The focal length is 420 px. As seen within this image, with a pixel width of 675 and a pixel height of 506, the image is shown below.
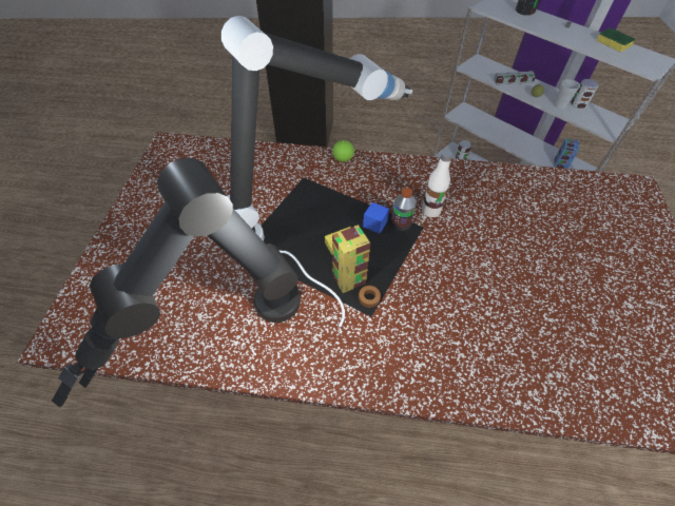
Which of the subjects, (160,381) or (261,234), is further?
(261,234)

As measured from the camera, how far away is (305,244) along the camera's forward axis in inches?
48.98

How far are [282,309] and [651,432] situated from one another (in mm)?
896

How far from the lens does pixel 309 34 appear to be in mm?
2074

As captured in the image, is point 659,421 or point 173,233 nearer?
point 173,233

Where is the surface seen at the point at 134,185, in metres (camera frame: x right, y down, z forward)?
(-0.677, -0.227, 1.388)

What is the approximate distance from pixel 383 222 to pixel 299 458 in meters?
0.99

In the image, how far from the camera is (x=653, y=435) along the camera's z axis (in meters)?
0.93

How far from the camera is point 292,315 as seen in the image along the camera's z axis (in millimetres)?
1094

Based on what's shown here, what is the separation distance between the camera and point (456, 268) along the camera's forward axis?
119.5 centimetres

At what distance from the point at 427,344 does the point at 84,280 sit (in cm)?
95.4

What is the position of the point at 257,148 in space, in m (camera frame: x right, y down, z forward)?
(-0.287, -0.378, 1.500)

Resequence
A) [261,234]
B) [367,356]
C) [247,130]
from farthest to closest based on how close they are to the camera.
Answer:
[261,234] → [367,356] → [247,130]

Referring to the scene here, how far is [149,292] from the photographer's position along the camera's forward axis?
738mm

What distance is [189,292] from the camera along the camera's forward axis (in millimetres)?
1145

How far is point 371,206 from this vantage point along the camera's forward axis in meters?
1.26

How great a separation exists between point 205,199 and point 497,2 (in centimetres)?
193.1
